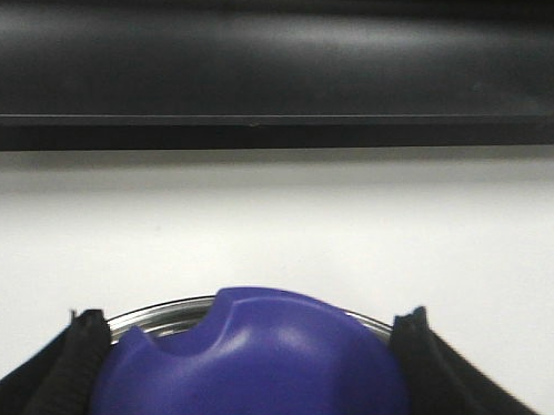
Of the spot at column 123, row 20 and the spot at column 541, row 17, the more distant from the viewpoint is the spot at column 541, row 17.
Between the spot at column 259, row 254 and the spot at column 7, row 6, the nearer to the camera turns out to be the spot at column 7, row 6.
The spot at column 288, row 179 sits 43.4 centimetres from the camera.
Between the spot at column 504, row 14 and the spot at column 151, row 323, the one more in the foreground is the spot at column 151, row 323.
The actual distance between the spot at column 541, row 17 and the spot at column 151, row 323 is close to 38.8 centimetres.
Taking depth into account, the spot at column 504, row 14 and the spot at column 259, row 254 are 25.7 centimetres apart.
